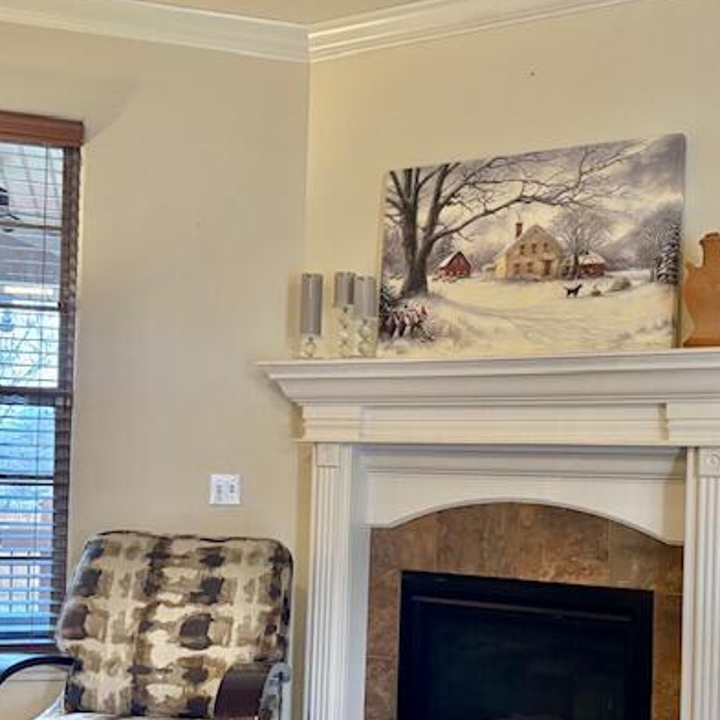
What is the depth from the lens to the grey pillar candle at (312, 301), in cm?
320.9
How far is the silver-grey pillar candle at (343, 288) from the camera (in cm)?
317.8
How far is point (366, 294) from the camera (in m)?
3.164
